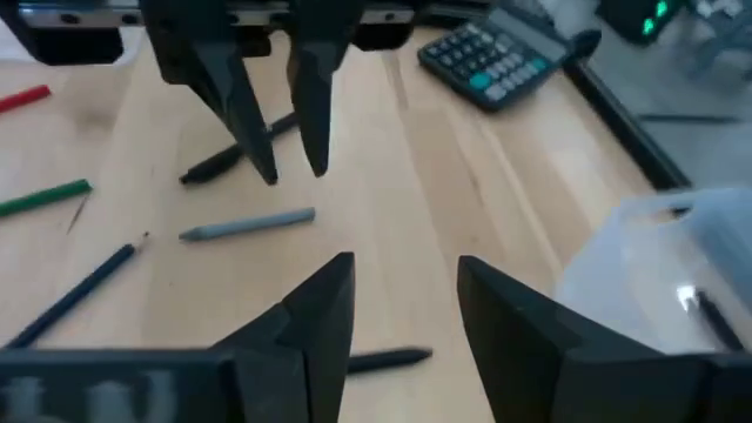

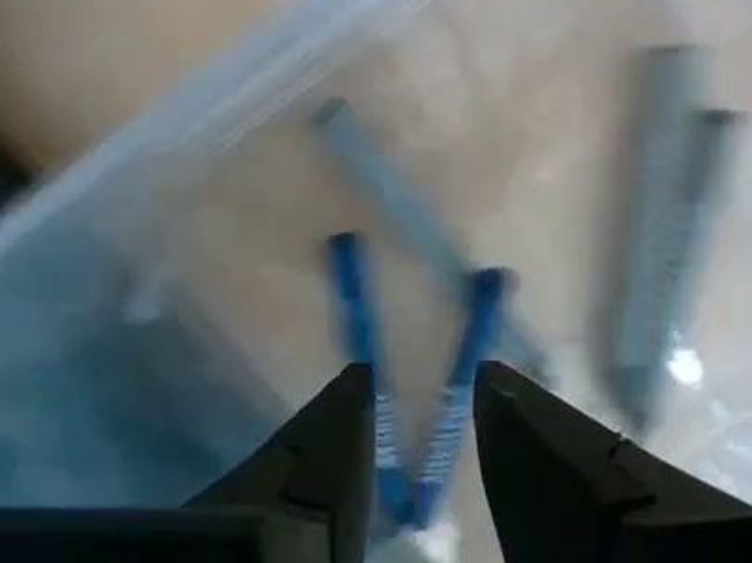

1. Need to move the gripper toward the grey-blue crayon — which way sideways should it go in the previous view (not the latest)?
Left.
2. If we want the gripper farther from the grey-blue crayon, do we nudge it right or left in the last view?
Left.
